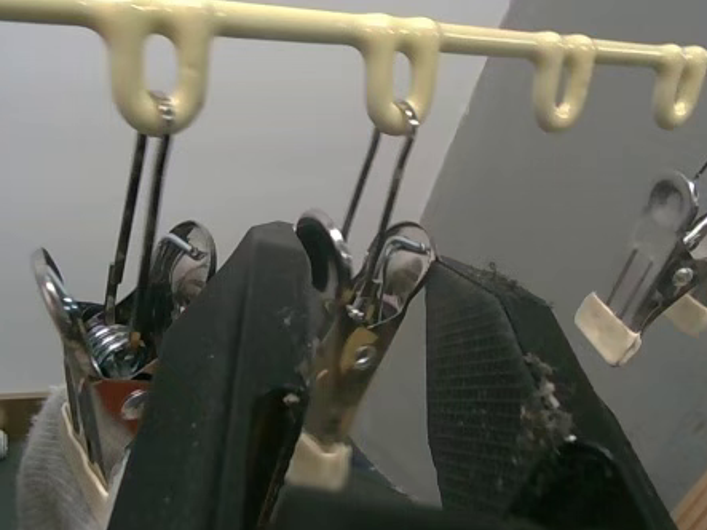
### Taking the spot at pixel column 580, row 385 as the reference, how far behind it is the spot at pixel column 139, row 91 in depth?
That's about 1.3 in.

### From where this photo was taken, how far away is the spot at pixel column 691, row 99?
The depth is 7.3 in.

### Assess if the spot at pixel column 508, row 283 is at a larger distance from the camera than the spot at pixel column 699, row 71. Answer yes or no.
No.

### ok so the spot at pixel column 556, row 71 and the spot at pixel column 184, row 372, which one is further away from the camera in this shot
Farther: the spot at pixel column 556, row 71

